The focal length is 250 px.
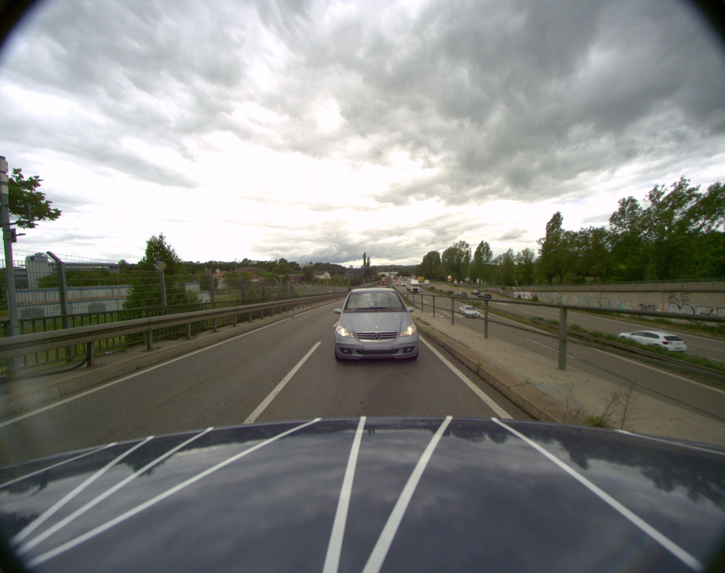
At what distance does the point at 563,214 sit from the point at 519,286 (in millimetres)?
21103

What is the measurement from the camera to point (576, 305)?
4242 cm

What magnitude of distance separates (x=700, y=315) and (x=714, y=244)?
47.7ft

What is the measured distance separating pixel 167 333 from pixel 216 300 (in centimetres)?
305

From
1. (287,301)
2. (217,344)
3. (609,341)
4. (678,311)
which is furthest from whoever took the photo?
(678,311)

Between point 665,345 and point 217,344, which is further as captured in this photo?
point 665,345

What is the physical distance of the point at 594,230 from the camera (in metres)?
50.7

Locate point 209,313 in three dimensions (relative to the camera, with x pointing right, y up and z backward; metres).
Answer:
(-5.87, -0.92, -9.70)

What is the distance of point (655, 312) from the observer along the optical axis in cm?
3054

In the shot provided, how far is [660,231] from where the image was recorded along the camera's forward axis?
39.1 metres

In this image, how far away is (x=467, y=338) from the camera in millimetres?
7306

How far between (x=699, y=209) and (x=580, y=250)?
1445cm

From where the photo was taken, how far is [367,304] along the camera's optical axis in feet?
25.3

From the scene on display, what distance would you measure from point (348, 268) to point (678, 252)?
6160 centimetres

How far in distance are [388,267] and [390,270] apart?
955mm

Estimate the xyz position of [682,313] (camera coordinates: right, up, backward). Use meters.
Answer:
(34.79, -2.60, -27.75)

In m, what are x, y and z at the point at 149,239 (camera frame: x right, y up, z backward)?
(-9.08, 2.09, -10.78)

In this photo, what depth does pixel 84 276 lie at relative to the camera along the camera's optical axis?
5.62m

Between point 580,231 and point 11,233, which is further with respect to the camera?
point 580,231

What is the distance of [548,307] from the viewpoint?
45158 millimetres

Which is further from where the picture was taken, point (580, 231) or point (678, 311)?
point (580, 231)

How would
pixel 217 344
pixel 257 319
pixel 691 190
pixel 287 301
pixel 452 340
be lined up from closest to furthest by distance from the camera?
pixel 452 340
pixel 217 344
pixel 257 319
pixel 287 301
pixel 691 190

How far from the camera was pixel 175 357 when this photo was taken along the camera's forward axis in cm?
623
